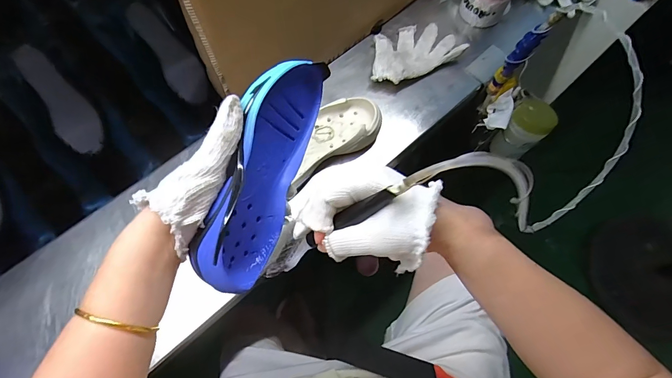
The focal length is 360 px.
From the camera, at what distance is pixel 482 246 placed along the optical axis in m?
0.28

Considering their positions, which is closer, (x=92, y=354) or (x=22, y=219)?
(x=92, y=354)

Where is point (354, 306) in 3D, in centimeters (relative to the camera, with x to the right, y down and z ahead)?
(5.7, 37.2, 112.9)

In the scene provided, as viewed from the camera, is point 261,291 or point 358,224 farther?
point 261,291

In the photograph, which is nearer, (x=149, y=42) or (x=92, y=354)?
(x=92, y=354)

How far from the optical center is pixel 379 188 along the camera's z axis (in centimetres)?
28.1

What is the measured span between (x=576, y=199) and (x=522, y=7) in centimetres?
47.9

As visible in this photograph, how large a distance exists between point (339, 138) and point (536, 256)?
1184 millimetres

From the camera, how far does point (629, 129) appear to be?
1.397 ft

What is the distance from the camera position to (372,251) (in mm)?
279

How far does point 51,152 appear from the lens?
59.9cm

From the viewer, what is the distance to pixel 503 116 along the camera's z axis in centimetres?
67.5

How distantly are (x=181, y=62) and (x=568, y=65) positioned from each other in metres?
0.91

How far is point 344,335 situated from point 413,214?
95.4cm

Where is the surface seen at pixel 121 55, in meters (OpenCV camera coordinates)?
(-0.409, -0.254, 0.679)

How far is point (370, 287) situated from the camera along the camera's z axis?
3.686 feet

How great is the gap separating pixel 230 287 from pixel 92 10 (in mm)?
714

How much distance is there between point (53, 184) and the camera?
58.9 cm

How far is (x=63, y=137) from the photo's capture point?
0.60m

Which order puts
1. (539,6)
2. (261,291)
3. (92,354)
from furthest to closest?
(261,291), (539,6), (92,354)

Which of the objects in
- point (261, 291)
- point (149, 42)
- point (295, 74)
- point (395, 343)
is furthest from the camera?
point (261, 291)

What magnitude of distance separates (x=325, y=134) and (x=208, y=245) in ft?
1.05

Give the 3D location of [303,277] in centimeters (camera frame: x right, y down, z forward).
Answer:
(-10.4, 28.4, 114.8)
